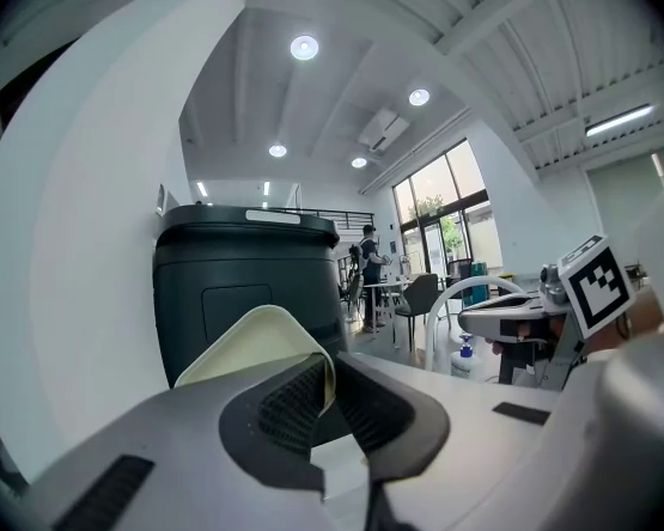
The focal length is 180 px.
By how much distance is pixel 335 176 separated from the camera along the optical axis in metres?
6.130

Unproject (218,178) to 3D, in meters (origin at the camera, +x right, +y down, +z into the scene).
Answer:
(-3.484, -2.680, 4.667)

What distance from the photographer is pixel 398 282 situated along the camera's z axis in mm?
1952

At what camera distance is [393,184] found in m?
6.193

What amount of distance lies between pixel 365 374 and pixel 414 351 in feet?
7.135

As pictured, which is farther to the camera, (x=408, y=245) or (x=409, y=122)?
(x=408, y=245)

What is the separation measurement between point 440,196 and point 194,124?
7192 mm

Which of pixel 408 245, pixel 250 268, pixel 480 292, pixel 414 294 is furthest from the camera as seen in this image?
pixel 408 245

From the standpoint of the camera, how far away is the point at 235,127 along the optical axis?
3.882 m

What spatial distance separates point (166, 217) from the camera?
0.929ft

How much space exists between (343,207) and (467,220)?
401.0 centimetres

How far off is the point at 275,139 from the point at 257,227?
593.3 centimetres

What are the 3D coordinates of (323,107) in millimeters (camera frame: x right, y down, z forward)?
(-188, -4120, 3781)

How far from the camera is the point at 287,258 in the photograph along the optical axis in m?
0.463

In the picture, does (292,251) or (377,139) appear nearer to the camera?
(292,251)

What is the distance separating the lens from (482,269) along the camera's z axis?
303.3 cm

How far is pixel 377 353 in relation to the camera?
197.6 cm
